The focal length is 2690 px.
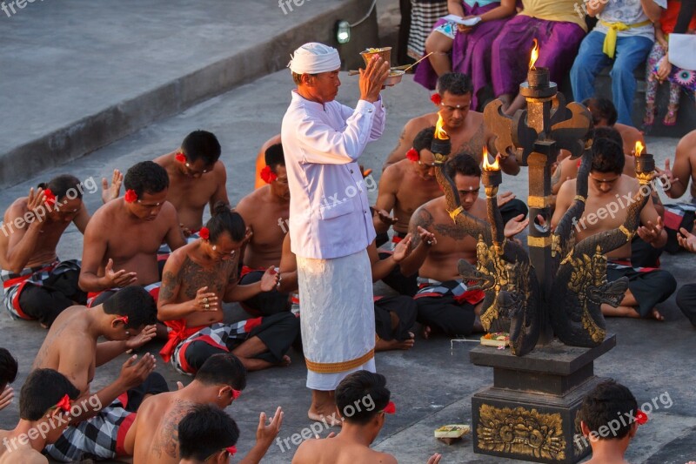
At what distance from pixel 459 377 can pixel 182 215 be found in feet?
14.7

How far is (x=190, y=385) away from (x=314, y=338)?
1.33 meters

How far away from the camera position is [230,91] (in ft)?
90.8

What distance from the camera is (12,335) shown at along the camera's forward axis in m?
17.5

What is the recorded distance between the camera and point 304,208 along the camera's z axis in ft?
45.6

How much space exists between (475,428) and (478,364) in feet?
1.05

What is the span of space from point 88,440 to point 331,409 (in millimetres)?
1396

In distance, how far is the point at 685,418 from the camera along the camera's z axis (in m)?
13.8

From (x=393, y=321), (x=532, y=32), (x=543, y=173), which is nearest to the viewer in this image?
(x=543, y=173)

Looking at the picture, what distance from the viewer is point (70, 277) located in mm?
18036

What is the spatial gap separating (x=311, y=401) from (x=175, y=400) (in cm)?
237

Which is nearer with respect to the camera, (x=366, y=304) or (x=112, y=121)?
(x=366, y=304)

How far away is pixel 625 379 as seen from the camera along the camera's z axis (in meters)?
15.1

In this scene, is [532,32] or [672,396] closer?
[672,396]

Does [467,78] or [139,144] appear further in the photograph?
[139,144]

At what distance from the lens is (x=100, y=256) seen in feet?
56.8

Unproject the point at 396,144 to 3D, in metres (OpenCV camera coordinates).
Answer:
(0.44, -0.79, 24.34)

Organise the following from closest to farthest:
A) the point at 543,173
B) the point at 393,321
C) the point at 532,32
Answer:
the point at 543,173 → the point at 393,321 → the point at 532,32

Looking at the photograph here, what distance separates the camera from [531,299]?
13.0m

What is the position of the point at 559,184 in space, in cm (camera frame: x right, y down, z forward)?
(150, -33, 1910)

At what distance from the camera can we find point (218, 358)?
42.6ft

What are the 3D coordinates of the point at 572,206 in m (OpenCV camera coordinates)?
(1.12, -0.13, 13.47)

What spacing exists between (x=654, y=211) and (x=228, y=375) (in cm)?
563
